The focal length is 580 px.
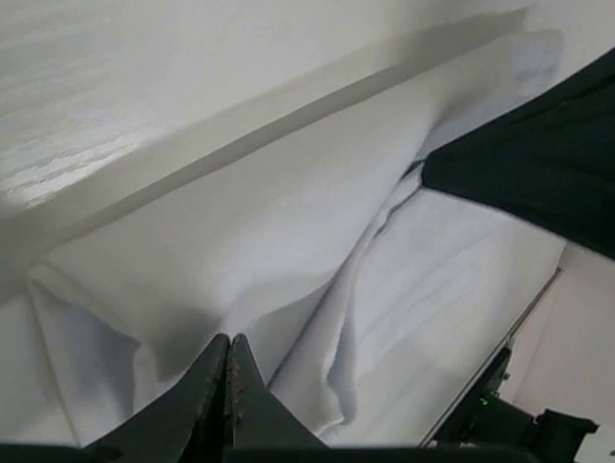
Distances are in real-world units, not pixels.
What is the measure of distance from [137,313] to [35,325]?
0.03 m

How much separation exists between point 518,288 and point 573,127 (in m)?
0.49

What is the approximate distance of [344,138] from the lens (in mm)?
205

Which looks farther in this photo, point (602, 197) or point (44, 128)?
point (602, 197)

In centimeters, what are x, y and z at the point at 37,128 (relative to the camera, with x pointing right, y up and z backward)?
(-6.0, 2.3, -12.5)

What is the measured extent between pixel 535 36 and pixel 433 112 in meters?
0.15

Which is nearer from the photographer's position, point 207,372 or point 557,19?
point 207,372

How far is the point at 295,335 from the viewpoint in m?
0.20

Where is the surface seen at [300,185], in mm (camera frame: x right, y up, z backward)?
(-3, 14, -184)

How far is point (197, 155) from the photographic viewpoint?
0.17 metres

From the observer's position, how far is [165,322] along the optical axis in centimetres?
14.3

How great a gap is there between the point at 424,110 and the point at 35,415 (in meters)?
0.18

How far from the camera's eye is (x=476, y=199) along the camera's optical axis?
0.22 m

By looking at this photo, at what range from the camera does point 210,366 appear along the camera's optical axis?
0.12 meters

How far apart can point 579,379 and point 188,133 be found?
90.8cm

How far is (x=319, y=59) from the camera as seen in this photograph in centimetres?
20.2

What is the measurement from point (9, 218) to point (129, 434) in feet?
0.23

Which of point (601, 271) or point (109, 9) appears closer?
point (109, 9)

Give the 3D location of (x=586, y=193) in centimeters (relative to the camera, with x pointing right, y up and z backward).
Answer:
(9.5, 1.3, -20.9)

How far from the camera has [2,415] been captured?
141mm

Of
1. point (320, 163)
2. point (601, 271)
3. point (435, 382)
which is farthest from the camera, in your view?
point (601, 271)

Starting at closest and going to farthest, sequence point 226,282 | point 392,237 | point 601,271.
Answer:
1. point 226,282
2. point 392,237
3. point 601,271

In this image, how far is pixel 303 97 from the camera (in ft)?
0.66
